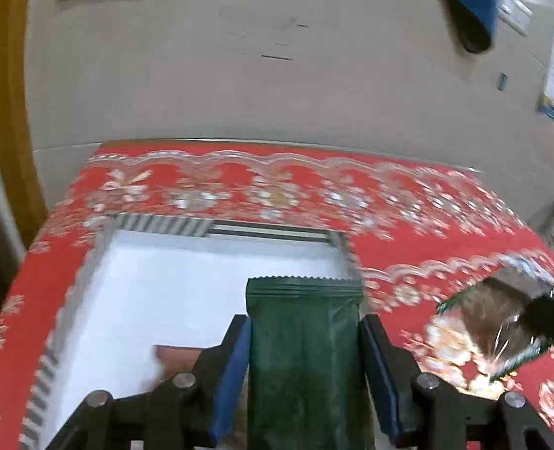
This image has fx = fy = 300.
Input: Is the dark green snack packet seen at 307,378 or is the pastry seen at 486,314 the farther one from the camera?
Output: The more distant is the pastry.
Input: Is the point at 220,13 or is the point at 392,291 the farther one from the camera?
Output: The more distant is the point at 220,13.
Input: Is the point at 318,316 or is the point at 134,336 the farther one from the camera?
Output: The more distant is the point at 134,336.
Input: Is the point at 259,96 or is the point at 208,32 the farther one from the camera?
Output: The more distant is the point at 259,96.
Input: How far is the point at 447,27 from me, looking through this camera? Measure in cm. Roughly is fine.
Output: Its depth is about 45 centimetres.
